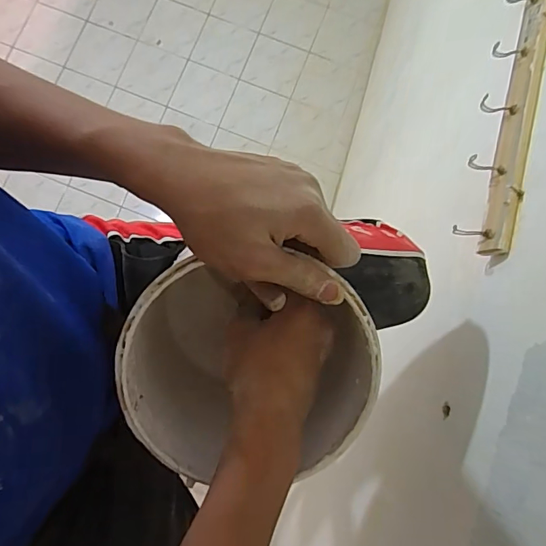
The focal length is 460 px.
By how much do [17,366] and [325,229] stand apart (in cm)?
20.9

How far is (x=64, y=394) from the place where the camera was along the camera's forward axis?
1.175 feet

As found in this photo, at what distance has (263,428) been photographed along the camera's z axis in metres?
0.304

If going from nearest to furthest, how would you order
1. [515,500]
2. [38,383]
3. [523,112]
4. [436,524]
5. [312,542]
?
[38,383] < [515,500] < [436,524] < [523,112] < [312,542]

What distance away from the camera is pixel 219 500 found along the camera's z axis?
0.287m

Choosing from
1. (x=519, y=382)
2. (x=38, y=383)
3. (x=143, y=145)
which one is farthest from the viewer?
(x=519, y=382)

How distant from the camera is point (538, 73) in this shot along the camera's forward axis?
0.652m

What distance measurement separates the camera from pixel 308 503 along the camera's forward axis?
3.917ft

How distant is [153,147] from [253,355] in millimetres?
156

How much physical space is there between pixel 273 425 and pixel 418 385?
1.604 feet

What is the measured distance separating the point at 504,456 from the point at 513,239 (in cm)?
25.7

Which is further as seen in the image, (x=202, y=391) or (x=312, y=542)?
(x=312, y=542)

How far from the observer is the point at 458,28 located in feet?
6.576

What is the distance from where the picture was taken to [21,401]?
29.0 centimetres

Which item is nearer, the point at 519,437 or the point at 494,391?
the point at 519,437

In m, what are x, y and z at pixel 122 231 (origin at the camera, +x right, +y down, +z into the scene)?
(-0.172, -0.048, 0.518)

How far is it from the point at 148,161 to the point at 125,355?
0.434 ft

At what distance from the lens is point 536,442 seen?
0.442 meters

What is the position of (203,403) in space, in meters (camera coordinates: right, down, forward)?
(-0.071, 0.131, 0.460)

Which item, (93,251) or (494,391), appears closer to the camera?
(93,251)

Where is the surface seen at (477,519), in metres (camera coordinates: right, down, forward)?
(0.213, 0.259, 0.494)

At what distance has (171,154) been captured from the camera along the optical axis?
276mm

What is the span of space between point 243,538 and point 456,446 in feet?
1.348
